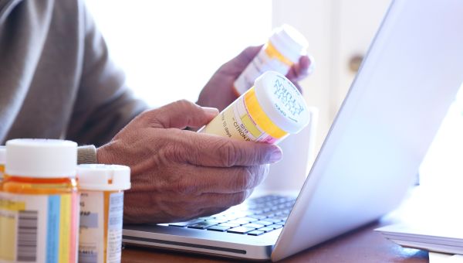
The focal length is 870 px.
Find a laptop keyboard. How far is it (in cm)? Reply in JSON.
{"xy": [246, 216], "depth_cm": 77.7}
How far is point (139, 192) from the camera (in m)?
0.722
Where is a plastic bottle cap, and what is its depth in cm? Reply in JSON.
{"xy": [41, 158], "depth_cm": 52.4}
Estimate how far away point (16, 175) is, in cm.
52.9
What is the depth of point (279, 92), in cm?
63.3
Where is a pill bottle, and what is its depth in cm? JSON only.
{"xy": [263, 112], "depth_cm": 62.6}
